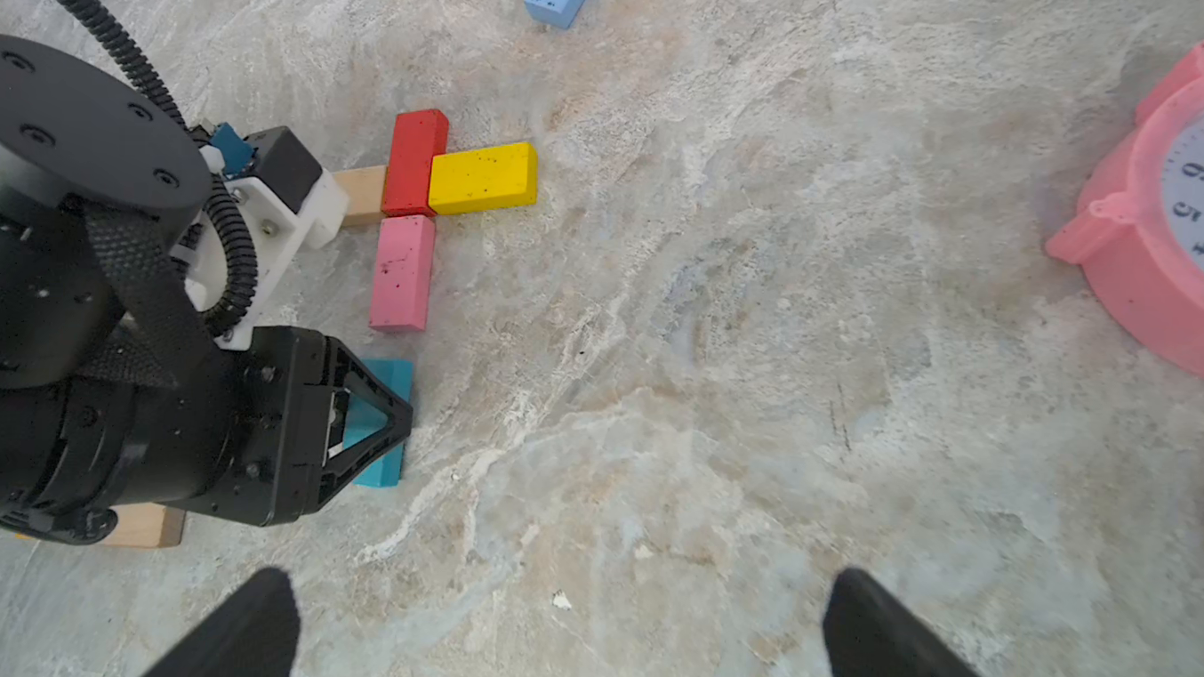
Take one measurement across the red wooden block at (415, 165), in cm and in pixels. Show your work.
Actual size ≈ 6.4 cm
Opposite edges: (407, 216), (424, 110)
Size in the image = sqrt((424 - 407)^2 + (216 - 110)^2) = 107 px
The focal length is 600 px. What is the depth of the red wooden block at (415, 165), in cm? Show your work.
Depth = focal length * actual size / size in the image = 600 * 6.4 / 107 = 35.9 cm
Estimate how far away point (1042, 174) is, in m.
0.264
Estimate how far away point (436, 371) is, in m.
0.326
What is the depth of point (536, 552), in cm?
28.1
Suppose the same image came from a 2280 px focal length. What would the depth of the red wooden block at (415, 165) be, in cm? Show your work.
Depth = focal length * actual size / size in the image = 2280 * 6.4 / 107 = 136.4 cm
